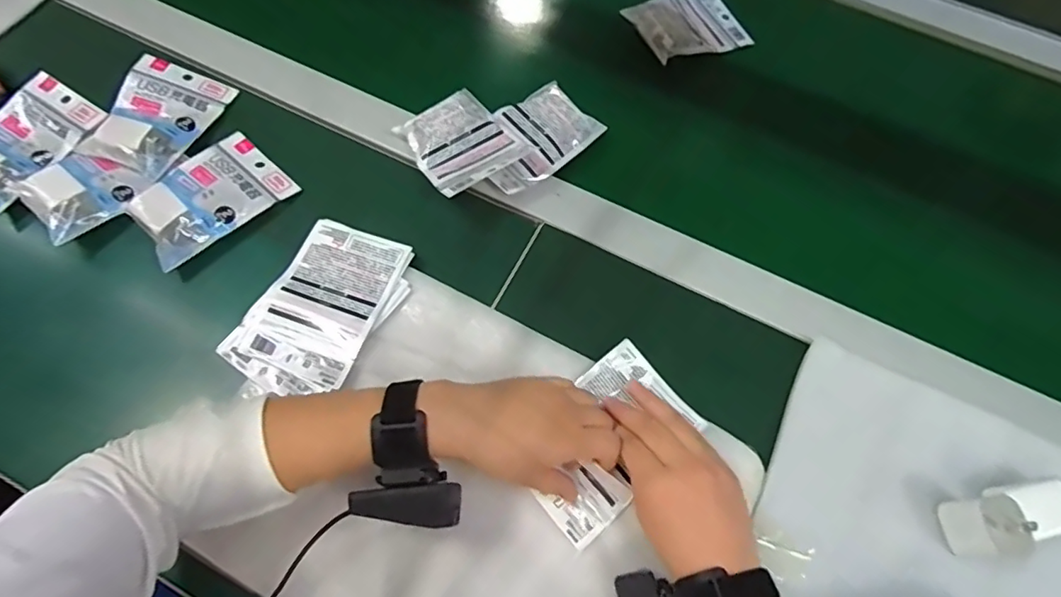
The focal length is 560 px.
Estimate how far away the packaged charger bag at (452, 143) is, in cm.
54.2
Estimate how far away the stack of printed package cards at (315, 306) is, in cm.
48.8
